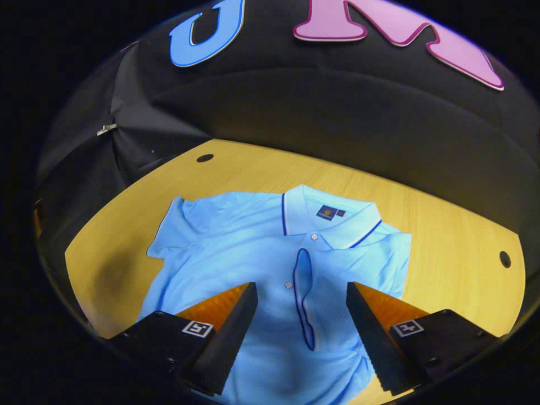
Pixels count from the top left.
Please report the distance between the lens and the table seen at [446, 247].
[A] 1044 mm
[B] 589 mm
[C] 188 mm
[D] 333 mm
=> C
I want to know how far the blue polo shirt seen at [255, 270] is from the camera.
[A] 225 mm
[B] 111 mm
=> A
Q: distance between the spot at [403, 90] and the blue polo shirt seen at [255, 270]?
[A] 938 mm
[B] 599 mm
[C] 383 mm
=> C
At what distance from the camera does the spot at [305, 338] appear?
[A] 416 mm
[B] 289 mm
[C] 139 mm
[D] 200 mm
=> C
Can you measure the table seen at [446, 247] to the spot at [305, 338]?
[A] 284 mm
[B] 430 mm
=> A
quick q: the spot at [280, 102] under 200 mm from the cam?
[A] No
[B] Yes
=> A
